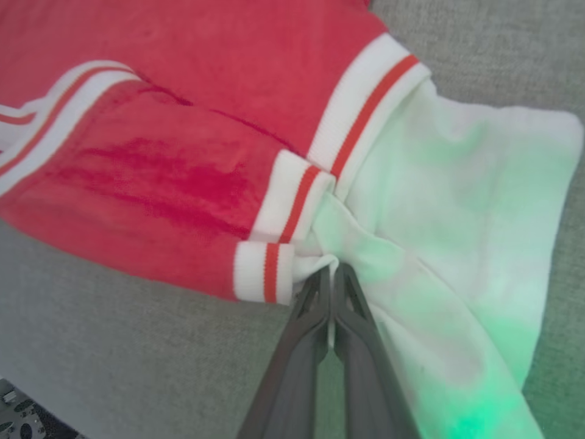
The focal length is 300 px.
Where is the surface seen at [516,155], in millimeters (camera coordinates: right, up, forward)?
(60, 17, 74)

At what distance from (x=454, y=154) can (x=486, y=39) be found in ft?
0.134

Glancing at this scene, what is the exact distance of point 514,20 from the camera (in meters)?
0.084

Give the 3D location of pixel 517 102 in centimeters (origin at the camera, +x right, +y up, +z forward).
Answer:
(6.6, 3.4, 8.1)

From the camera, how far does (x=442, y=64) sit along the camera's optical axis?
3.53 inches

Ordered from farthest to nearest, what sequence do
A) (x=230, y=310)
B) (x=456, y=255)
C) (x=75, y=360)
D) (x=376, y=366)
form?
(x=75, y=360) → (x=230, y=310) → (x=456, y=255) → (x=376, y=366)

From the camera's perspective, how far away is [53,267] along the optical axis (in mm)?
144

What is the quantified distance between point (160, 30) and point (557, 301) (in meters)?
0.161

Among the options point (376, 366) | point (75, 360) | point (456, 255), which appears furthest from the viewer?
point (75, 360)

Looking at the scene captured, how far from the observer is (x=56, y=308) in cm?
14.1

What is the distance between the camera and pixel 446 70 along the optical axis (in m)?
0.089

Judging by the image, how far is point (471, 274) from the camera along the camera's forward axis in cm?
7.8

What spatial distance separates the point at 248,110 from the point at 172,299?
74 millimetres

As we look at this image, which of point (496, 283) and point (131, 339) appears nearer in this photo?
point (496, 283)

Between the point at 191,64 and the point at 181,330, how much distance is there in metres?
0.097

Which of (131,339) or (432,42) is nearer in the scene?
(432,42)

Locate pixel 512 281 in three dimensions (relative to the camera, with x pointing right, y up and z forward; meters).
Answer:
(0.058, -0.017, 0.074)

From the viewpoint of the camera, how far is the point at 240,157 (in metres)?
0.100

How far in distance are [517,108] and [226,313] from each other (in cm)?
11.1

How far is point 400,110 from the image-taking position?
0.086m

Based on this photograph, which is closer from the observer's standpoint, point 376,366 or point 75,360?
point 376,366

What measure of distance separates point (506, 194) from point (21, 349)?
0.209 metres

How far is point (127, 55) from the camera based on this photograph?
125 mm
